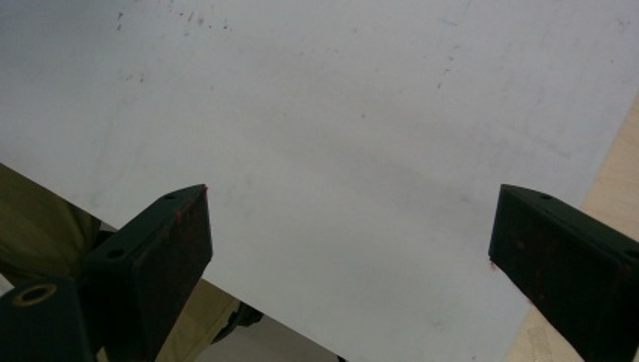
1. Find the distance between the point at (305, 297) and the camera.
1) 26.0 cm
2) 37.0 cm
1)
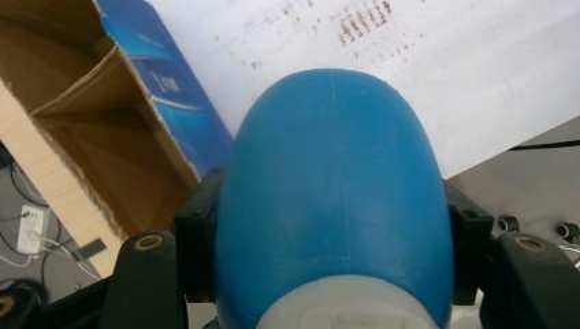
2. Find the distance between the point at (382, 255) and the camera.
1) 10.7 cm
2) 6.3 cm
3) 18.3 cm
4) 3.7 cm
2)
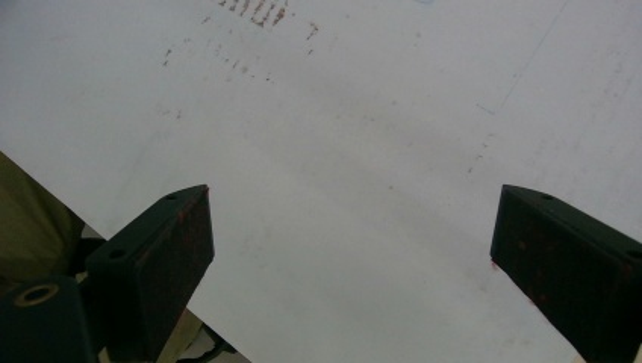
3. Find the distance between the point at (424, 79) and the camera.
1) 6.2 cm
2) 12.8 cm
3) 3.0 cm
4) 26.5 cm
4)
